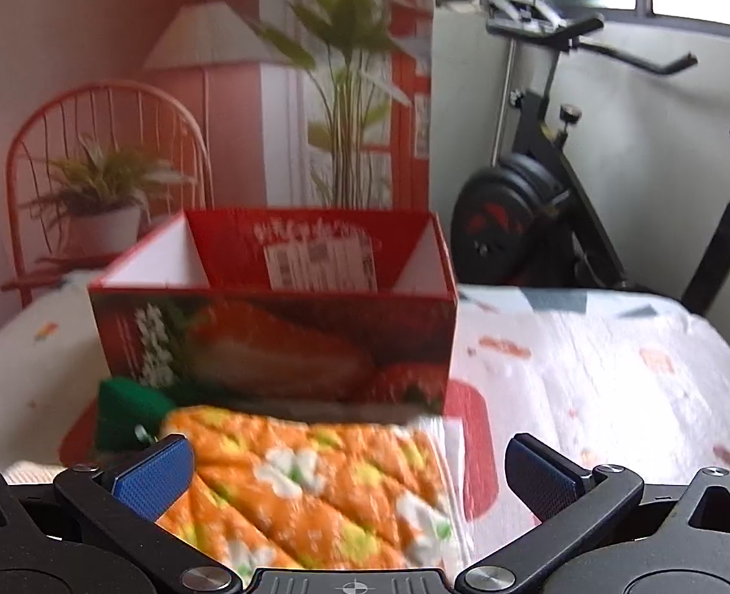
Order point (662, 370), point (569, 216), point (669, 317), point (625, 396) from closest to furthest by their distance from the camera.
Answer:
point (625, 396), point (662, 370), point (669, 317), point (569, 216)

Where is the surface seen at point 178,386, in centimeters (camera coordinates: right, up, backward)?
(-16.5, -7.8, -39.9)

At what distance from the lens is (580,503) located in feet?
0.244

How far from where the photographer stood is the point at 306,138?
3.111 feet

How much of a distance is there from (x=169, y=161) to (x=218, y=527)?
801 millimetres

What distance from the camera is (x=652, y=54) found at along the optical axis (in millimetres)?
962

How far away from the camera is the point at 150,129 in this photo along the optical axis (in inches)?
31.76

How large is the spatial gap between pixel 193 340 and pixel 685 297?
884 millimetres

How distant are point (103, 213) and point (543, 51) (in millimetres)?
1039

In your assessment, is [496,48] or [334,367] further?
[496,48]

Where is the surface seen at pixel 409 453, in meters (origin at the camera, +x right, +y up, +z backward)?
(0.026, -0.091, -0.271)

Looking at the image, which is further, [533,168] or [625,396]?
[533,168]

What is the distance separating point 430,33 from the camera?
0.952 m

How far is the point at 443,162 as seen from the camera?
57.79 inches

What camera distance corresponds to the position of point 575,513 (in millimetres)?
72

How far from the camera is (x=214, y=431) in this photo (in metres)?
0.263

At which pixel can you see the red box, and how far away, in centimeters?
(276, 338), 37.0 centimeters

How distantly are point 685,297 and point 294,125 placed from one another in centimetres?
85.7
